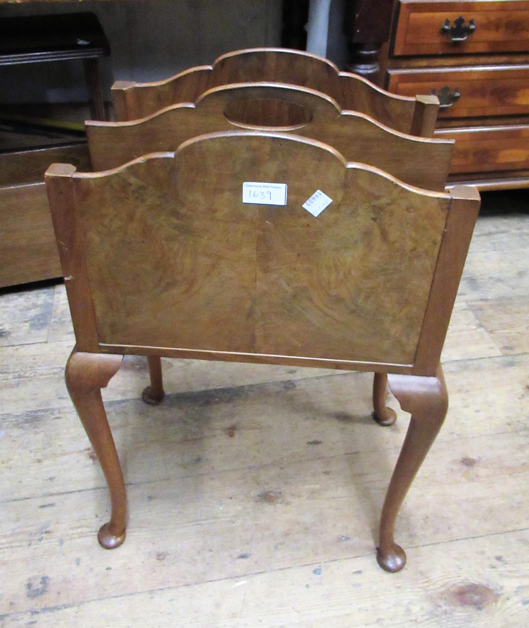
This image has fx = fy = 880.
From end to end, how long is the oval hand hole cutout?
Answer: 108 millimeters.
how long is the cabriole leg seen at 411,453 actually, not in the image
Answer: 239 millimeters.
From the image, estimate how long the white auction label seen at 264,193 really is.
Answer: 42 millimeters.
depth of the cabriole leg seen at 411,453
Answer: 1024 millimeters.
